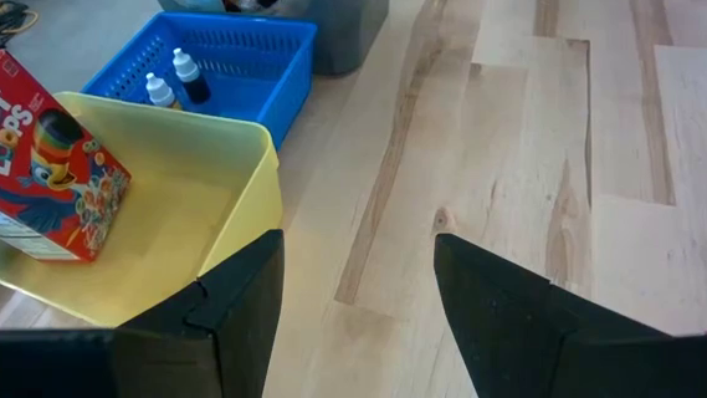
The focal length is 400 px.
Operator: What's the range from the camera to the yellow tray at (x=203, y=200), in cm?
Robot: 28.8 centimetres.
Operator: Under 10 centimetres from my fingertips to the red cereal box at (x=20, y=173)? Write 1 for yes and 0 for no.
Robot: 0
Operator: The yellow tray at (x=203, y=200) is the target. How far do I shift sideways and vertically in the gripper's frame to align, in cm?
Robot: 9.7 centimetres to the left; 5.8 centimetres down.
